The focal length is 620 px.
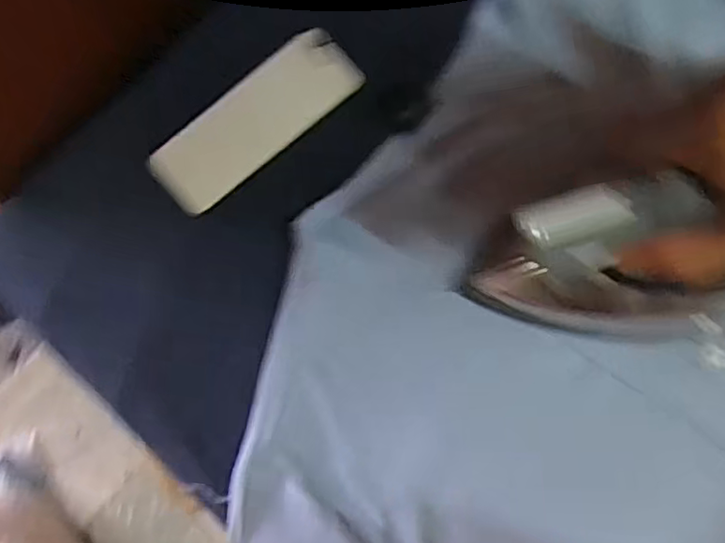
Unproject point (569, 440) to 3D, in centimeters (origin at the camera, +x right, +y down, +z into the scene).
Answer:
(11.0, 9.0, 32.9)

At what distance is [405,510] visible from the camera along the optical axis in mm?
322

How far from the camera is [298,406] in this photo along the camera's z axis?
32.4 centimetres

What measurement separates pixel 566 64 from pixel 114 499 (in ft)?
3.566

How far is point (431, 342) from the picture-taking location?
1.110 feet

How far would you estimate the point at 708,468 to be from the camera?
1.044 feet

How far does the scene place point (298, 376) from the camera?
1.071ft

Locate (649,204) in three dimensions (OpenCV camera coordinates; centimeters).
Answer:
(10.3, -2.4, 22.2)

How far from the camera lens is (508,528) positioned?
32.0 cm

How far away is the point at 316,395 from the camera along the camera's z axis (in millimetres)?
326

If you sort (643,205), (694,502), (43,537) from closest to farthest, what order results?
(643,205)
(694,502)
(43,537)

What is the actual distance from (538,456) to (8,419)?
1150mm

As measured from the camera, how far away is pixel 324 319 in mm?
331

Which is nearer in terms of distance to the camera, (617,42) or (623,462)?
(623,462)

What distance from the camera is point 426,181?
0.347 metres

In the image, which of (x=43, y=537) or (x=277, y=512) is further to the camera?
(x=43, y=537)

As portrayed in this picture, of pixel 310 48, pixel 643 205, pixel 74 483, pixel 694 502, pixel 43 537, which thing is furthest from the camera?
pixel 74 483

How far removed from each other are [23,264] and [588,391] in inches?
12.58

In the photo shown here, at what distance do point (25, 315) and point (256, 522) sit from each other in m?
0.178

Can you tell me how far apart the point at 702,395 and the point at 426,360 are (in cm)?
14.5

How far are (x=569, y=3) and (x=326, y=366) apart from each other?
0.255 meters

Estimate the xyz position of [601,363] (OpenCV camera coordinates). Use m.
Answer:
(0.129, 0.050, 0.335)
